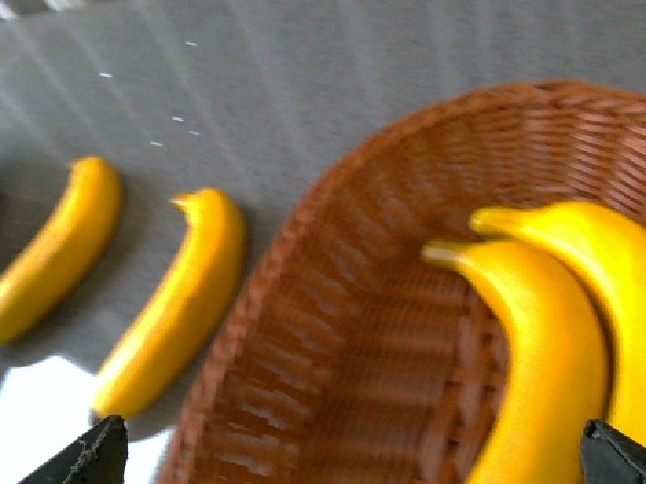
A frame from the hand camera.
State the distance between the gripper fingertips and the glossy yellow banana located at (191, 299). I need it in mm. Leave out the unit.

252

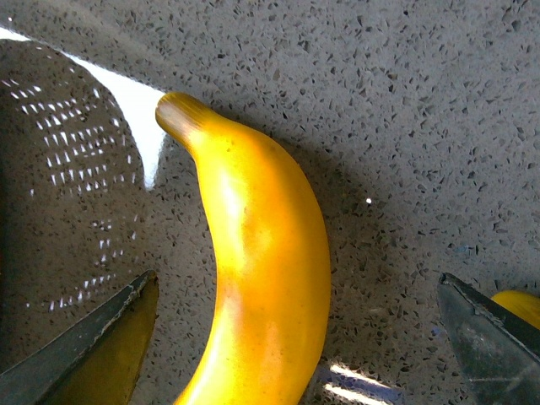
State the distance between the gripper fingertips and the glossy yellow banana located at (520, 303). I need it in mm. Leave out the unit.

72

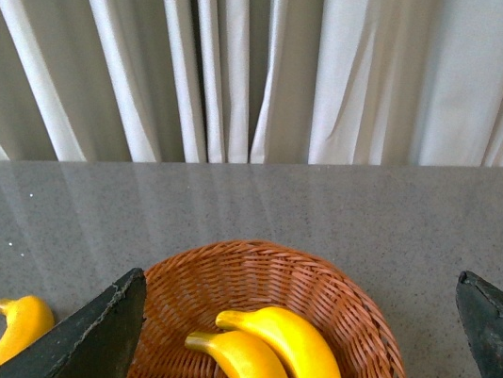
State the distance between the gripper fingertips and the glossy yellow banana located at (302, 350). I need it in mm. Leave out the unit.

206

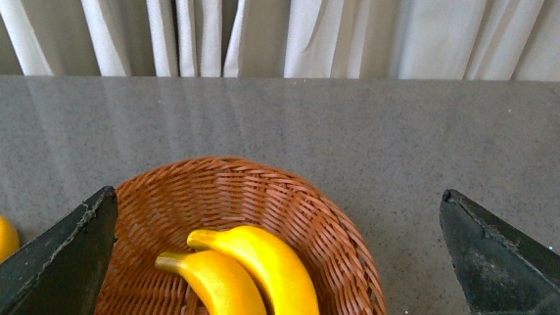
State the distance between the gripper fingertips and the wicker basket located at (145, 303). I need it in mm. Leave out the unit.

257

